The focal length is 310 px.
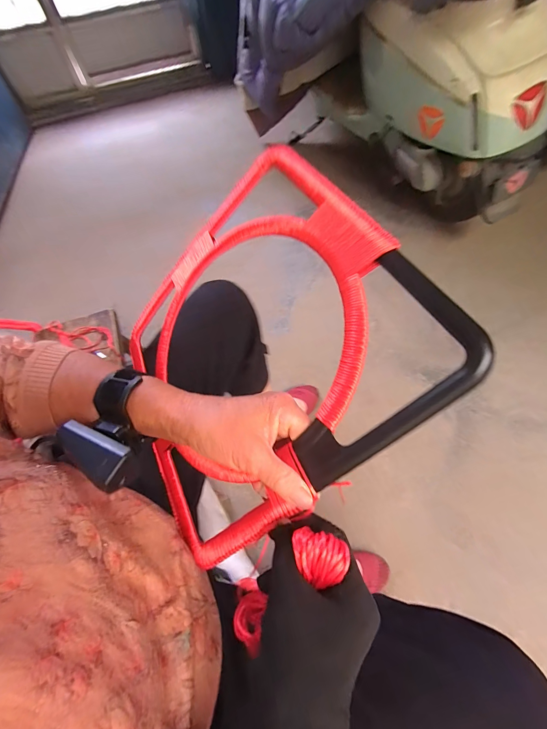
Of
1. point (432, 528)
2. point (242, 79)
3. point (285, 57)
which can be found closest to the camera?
point (432, 528)

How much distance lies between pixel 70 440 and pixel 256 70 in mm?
1589

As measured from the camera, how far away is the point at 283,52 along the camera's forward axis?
3.360 ft

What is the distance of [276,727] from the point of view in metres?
0.176

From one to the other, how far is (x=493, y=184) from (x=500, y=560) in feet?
3.395

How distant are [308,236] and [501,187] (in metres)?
1.000

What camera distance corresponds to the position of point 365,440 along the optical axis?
0.756 ft

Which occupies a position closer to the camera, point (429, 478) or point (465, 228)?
point (429, 478)

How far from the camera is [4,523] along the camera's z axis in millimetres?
202

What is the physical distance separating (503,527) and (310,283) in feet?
3.078

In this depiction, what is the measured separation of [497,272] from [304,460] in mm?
1154

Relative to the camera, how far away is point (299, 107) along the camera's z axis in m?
1.531

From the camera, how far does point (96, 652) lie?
19.2cm

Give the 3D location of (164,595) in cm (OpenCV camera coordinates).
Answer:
(-9.5, 20.2, 27.1)

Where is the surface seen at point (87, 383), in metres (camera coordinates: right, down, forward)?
(-0.165, 0.017, 0.274)

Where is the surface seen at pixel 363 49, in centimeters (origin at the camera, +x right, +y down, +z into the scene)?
(30.9, -108.3, 106.9)

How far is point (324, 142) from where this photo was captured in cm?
167.1

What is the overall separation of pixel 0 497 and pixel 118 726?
0.510ft

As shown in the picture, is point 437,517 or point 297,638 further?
point 437,517

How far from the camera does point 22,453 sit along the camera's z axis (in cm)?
27.3

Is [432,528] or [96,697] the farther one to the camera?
[432,528]

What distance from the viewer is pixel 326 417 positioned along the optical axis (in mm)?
249

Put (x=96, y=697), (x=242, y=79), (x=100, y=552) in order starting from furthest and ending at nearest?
(x=242, y=79) > (x=100, y=552) > (x=96, y=697)
